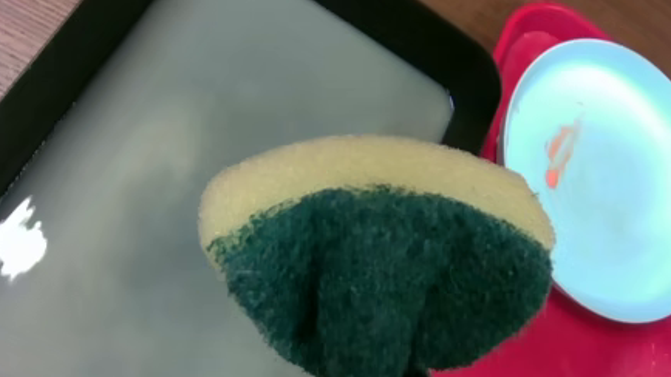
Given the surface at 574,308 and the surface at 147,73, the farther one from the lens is the surface at 574,308.
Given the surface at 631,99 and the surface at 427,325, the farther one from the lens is the surface at 631,99.
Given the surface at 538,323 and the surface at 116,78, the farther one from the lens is the surface at 538,323.
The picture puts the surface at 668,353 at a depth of 307 mm.
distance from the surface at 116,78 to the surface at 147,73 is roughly 14 mm
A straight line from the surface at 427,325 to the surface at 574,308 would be 256 mm long.
